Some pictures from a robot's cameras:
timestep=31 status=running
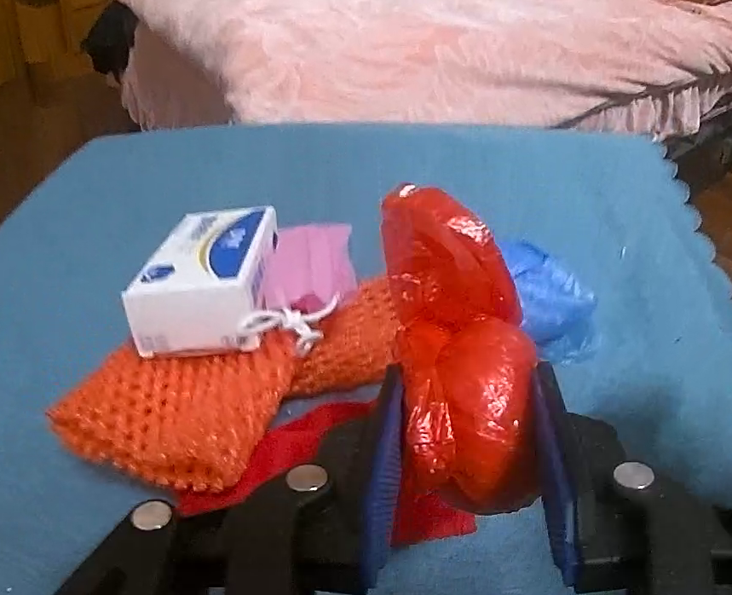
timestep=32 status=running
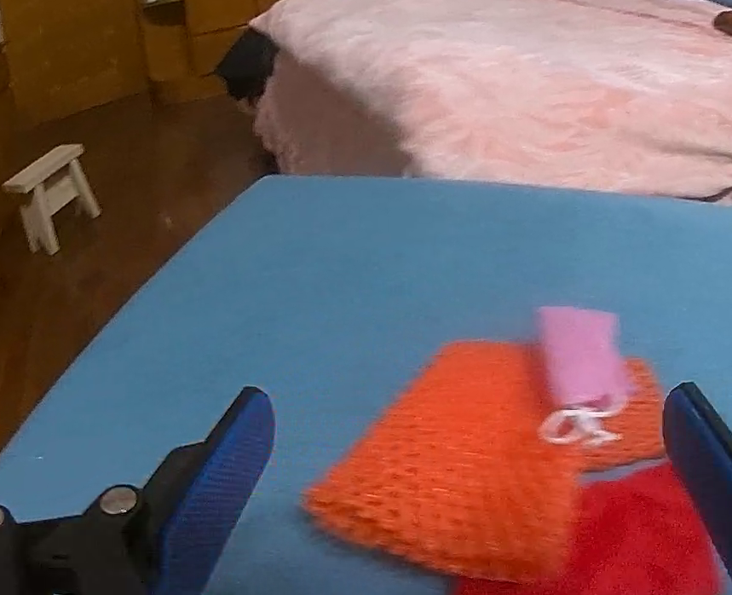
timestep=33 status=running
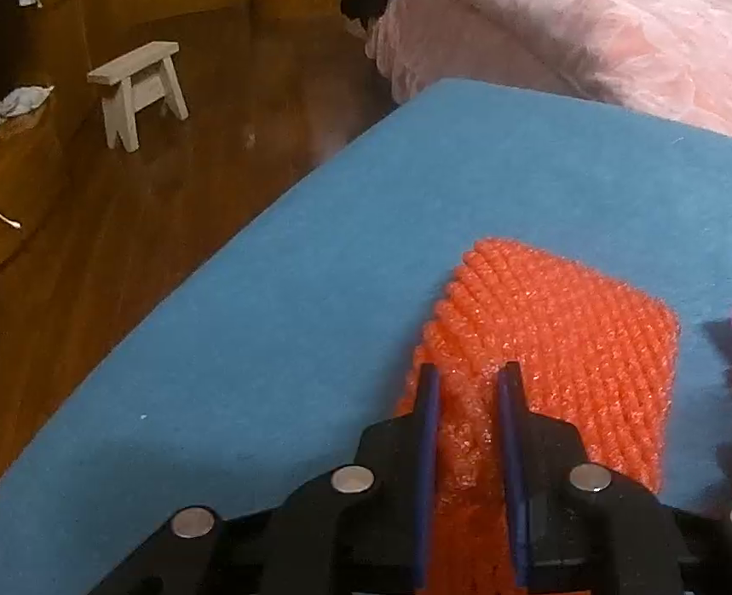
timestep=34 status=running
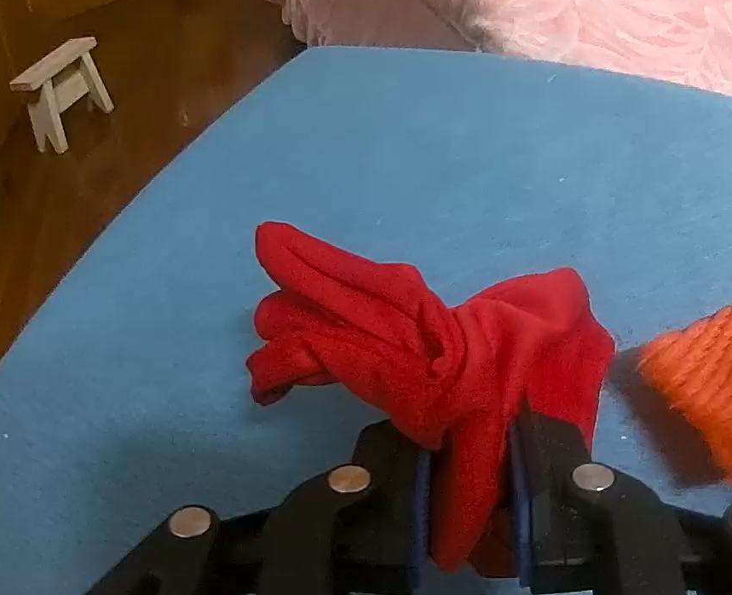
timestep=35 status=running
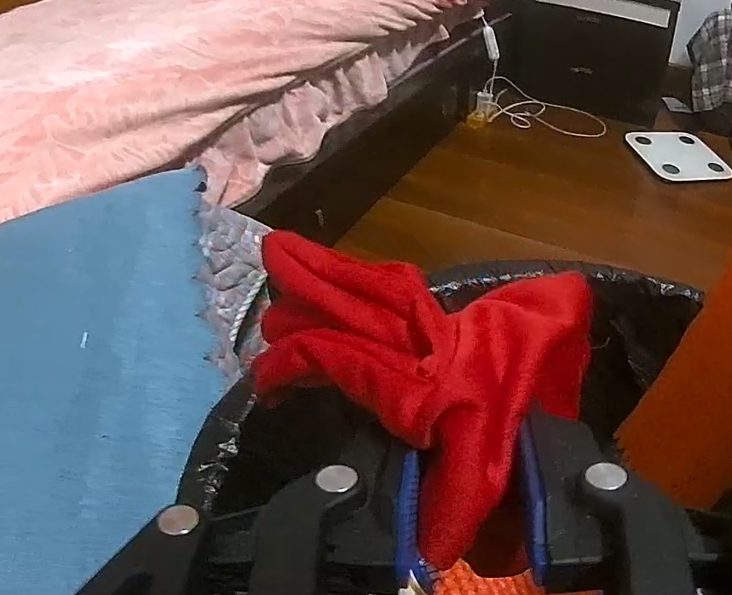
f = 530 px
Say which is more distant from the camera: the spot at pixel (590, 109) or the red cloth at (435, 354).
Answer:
The spot at pixel (590, 109).
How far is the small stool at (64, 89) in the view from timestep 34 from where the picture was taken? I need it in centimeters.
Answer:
~136 centimeters.
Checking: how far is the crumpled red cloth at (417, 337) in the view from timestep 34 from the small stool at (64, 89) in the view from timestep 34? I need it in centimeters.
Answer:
~171 centimeters.
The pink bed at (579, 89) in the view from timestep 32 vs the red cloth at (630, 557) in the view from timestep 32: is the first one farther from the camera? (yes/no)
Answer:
Yes.
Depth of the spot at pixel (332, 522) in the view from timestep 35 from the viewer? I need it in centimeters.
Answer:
~8 centimeters.
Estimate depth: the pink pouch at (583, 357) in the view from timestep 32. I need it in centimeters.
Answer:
~23 centimeters.
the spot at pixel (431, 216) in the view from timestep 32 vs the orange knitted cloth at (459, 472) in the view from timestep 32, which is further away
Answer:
The spot at pixel (431, 216) in the view from timestep 32.
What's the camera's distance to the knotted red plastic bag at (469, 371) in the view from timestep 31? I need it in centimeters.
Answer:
~11 centimeters.
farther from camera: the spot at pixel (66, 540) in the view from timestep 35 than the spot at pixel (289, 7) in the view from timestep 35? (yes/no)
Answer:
No.
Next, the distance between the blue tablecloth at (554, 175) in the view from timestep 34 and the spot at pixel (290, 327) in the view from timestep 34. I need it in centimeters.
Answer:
~20 centimeters.
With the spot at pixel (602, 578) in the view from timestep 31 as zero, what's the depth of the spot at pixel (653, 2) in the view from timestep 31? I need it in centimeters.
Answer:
~93 centimeters.
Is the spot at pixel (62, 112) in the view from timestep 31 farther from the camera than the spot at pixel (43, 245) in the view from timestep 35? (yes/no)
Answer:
Yes.
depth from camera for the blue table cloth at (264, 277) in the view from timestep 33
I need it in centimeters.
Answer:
~25 centimeters.
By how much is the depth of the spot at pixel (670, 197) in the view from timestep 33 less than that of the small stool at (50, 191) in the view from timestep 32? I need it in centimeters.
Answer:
122 centimeters.
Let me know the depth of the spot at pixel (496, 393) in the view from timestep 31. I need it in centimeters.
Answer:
~11 centimeters.
